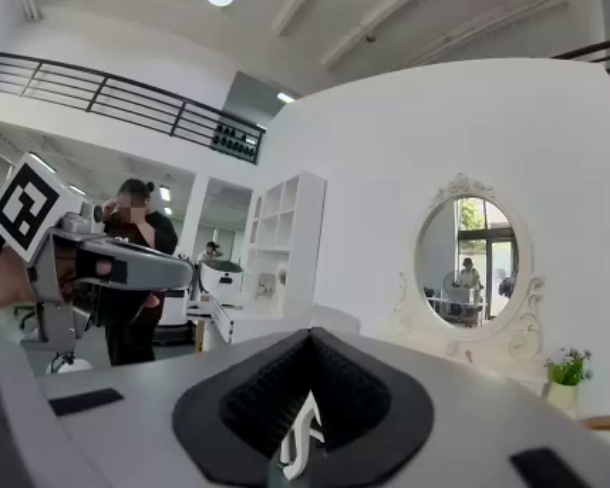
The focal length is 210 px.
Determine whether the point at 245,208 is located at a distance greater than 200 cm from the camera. yes
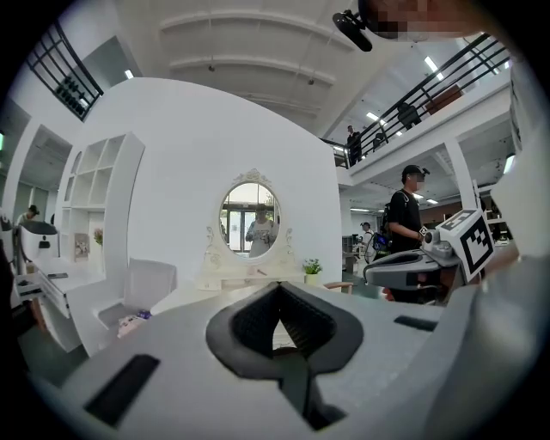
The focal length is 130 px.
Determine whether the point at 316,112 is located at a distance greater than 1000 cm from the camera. no
